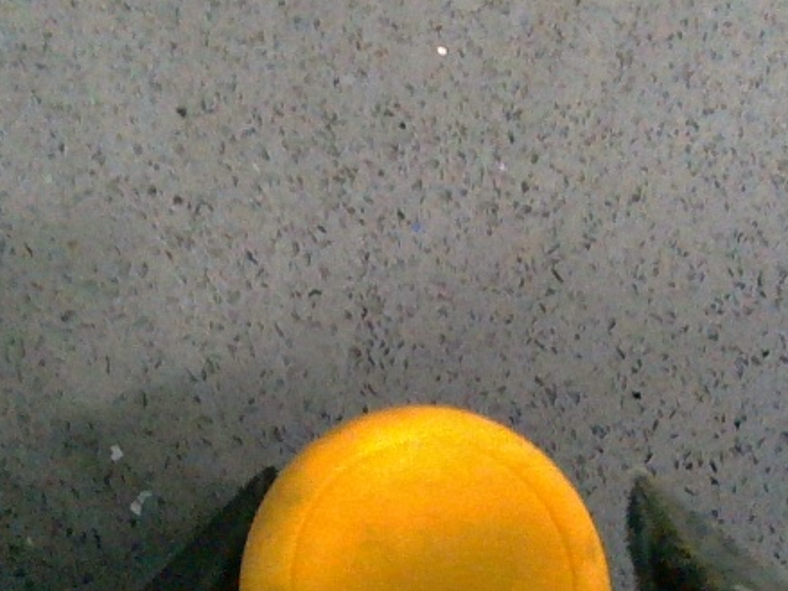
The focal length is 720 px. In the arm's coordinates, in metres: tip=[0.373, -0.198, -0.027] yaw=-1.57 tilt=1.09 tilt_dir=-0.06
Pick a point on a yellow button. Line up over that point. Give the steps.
Yellow button: at (426, 586)
Spot straight below the gripper: (451, 495)
Offset right in the picture: about -0.008 m
Offset up in the picture: about -0.018 m
Picture right, in the arm's axes = (cos(yaw), sin(yaw)) = (cos(-1.57), sin(-1.57)) = (0.001, -1.000)
Picture up, in the arm's axes = (-sin(yaw), cos(yaw)) = (1.000, 0.001)
Move = offset right * picture right + offset up * picture up = -0.008 * (0.001, -1.000) + (-0.018) * (1.000, 0.001) = (-0.018, 0.008) m
Target = tip + move = (0.373, -0.198) + (-0.018, 0.008) = (0.355, -0.190) m
Distance to move = sqrt((-0.018)^2 + 0.008^2) = 0.01970 m
Lined up to begin with (within 0.02 m)? 0.01970 < 0.02, so yes
